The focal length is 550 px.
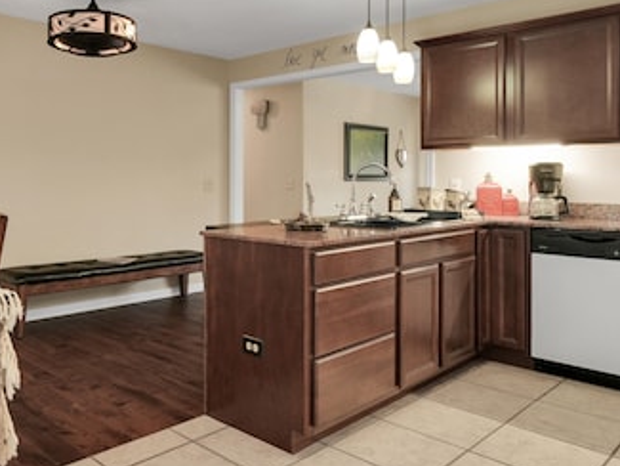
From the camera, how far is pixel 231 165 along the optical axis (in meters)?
5.79

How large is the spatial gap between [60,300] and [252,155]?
3444 millimetres

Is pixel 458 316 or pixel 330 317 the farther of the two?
pixel 458 316

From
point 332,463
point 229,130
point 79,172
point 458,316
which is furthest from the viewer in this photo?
point 229,130

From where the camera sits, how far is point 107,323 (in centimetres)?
423

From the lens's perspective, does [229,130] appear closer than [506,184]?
No

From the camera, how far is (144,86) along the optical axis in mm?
4843

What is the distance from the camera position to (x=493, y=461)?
8.48 feet

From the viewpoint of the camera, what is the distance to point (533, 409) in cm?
320

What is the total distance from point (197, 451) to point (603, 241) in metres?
2.50

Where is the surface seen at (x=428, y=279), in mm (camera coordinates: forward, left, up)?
(3219, -601, -236)

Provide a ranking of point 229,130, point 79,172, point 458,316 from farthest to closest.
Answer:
point 229,130 > point 79,172 > point 458,316

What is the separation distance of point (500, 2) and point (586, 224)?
5.57ft

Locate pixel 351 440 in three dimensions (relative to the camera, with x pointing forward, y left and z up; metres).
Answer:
(2.65, -0.16, -0.91)

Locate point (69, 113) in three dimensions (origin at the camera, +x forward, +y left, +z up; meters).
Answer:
(4.26, 2.02, 1.00)

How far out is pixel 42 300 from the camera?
165 inches

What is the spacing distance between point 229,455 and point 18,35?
3.44 m

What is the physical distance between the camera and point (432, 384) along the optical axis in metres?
3.45

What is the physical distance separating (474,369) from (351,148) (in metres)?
4.02

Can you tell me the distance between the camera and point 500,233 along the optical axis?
3.81m

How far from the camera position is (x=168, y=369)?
3.37 metres

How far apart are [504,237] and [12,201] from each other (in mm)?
3502

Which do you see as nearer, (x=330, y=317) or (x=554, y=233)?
(x=330, y=317)
